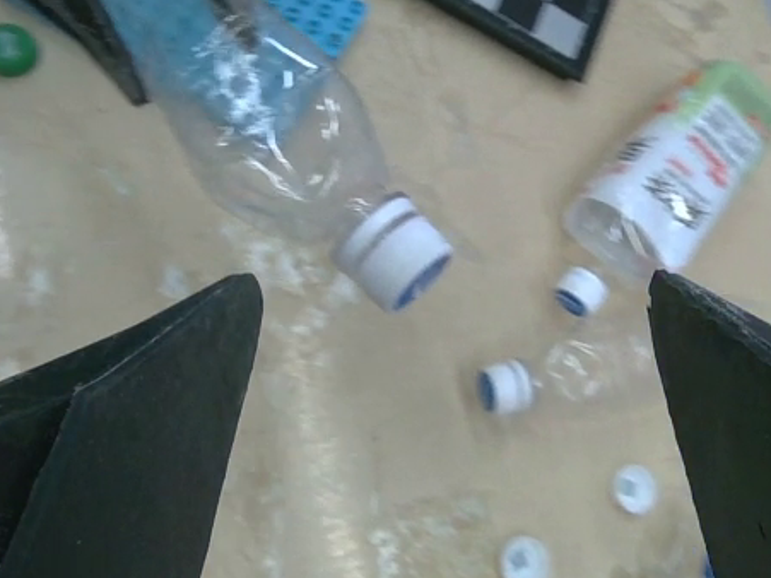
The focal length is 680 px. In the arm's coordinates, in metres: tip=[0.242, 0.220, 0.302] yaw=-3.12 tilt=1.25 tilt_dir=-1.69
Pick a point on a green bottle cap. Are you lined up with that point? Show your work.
Green bottle cap: at (7, 45)
Going straight down, the gripper lands at: (273, 388)
Offset right in the image ≈ -0.168 m
Offset up in the image ≈ 0.183 m
Image right, in the arm's axes = (cos(yaw), sin(yaw)) = (cos(-3.12), sin(-3.12)) = (-1.000, -0.022)
Image up, in the arm's axes = (-sin(yaw), cos(yaw)) = (0.022, -1.000)
Move = offset right × image right + offset up × image up = -0.168 × (-1.000, -0.022) + 0.183 × (0.022, -1.000) = (0.172, -0.179) m
Target = tip + move = (0.242, 0.220) + (0.172, -0.179) = (0.414, 0.041) m
Distance to move = √(0.172² + (-0.179)²) = 0.248 m
Lined up (within 0.02 m)? 0.248 ≥ 0.02, so no
